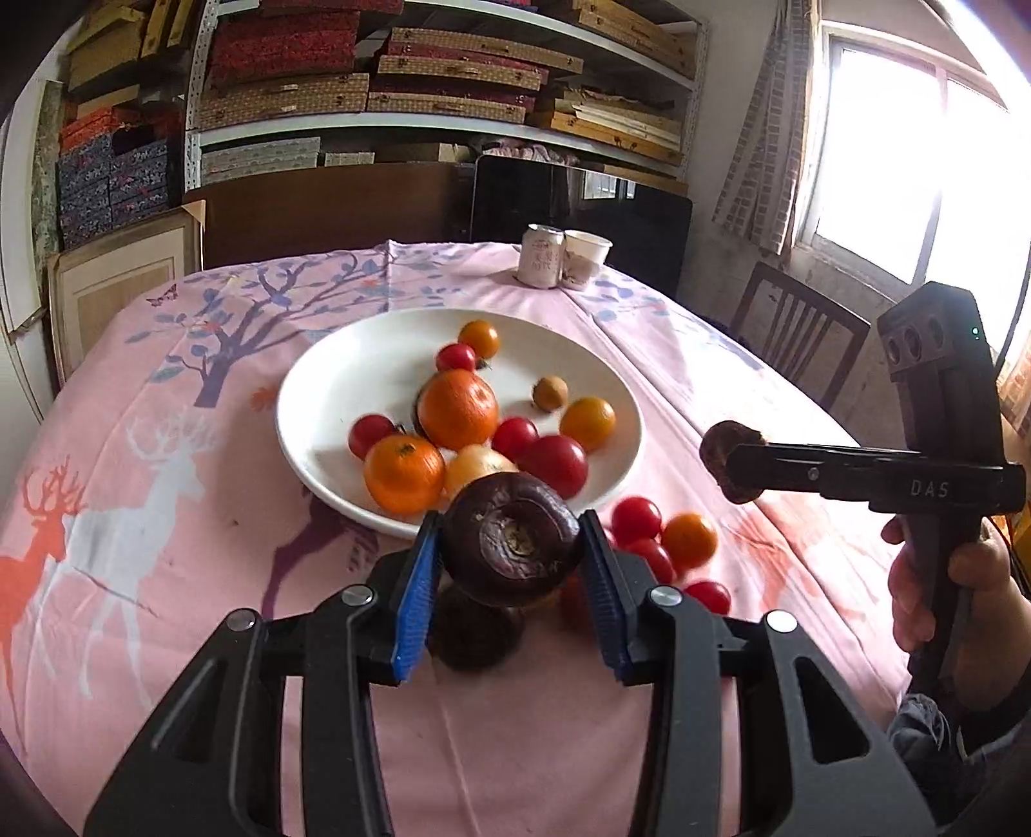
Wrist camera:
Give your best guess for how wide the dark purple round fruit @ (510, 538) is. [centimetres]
3.9 centimetres
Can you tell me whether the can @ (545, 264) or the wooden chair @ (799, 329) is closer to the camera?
the can
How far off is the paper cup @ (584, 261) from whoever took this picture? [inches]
22.0 inches
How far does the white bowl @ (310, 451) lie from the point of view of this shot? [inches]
8.8 inches
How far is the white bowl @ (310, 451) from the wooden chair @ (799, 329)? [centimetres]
105.0 centimetres
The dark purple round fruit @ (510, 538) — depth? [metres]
0.106 metres
